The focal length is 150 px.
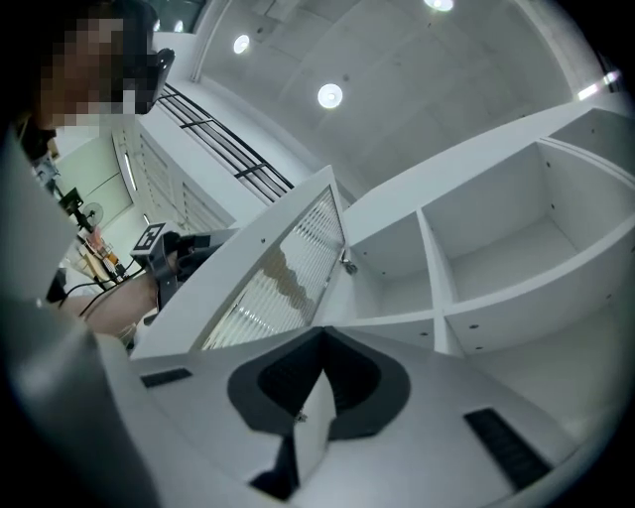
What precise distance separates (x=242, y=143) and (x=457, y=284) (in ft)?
10.776

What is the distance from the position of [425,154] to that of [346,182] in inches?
92.06

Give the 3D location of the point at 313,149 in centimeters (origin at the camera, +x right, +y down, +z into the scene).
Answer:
(-22.9, -256.4, 328.9)

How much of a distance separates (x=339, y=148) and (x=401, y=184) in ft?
11.043

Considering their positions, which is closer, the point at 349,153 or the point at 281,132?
the point at 281,132

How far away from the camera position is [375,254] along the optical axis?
0.537 m

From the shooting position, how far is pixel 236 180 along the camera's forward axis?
165.3 cm

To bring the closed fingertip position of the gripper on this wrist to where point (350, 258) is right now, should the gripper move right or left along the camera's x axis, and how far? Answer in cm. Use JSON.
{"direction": "right", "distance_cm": 10.6}

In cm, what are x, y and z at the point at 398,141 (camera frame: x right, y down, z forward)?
(201.5, -295.6, 319.2)

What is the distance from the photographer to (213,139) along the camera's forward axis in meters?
1.852

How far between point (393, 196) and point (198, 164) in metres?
2.279

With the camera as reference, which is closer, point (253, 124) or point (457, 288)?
point (457, 288)

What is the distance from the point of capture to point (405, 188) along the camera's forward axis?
1199 mm

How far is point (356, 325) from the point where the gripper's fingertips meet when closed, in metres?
0.191

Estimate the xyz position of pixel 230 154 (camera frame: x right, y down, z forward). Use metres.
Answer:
(-1.484, -1.598, 1.955)

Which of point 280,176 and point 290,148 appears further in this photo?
point 290,148

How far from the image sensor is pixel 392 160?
3606 mm

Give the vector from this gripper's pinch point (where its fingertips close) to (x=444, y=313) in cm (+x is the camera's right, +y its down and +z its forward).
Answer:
(16.6, 2.6, 5.1)

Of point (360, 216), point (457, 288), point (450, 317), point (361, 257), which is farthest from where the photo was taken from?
point (360, 216)

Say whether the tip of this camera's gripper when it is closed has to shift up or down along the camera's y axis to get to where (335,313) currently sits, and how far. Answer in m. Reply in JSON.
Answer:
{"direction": "down", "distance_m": 0.113}

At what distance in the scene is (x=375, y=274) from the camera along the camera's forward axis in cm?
58.1

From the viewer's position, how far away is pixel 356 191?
12.177ft

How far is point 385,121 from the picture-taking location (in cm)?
294.5

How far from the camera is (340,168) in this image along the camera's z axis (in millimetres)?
3674

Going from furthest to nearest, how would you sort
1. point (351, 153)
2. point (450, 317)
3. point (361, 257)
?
point (351, 153)
point (361, 257)
point (450, 317)

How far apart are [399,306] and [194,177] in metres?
2.227

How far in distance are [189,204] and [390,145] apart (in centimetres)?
487.6
